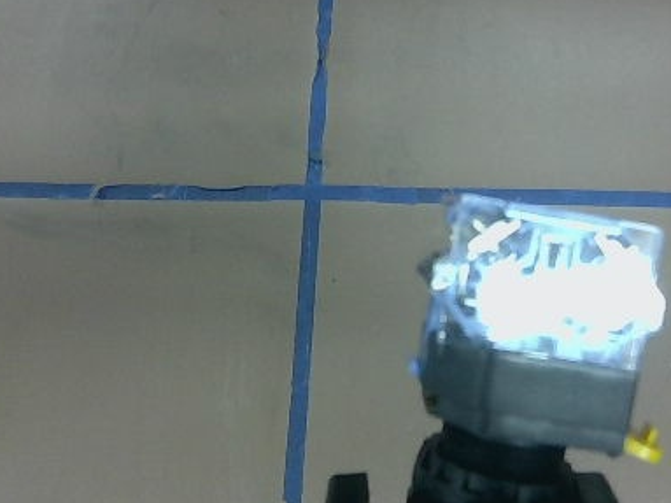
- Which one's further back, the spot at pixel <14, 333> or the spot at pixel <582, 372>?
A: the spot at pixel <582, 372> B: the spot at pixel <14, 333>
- B
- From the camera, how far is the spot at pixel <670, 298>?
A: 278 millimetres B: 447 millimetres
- B
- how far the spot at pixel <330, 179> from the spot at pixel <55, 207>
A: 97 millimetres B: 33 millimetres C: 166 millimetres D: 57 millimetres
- C
